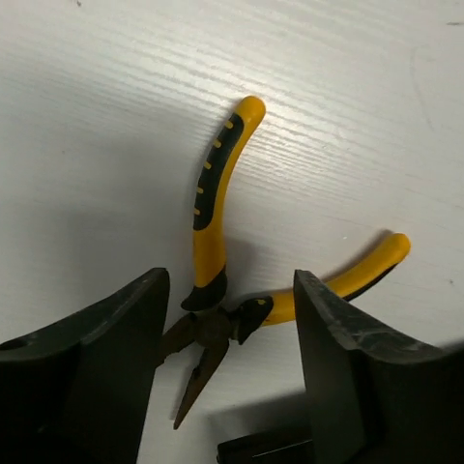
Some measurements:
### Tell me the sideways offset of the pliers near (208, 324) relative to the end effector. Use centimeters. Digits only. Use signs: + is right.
-1.1

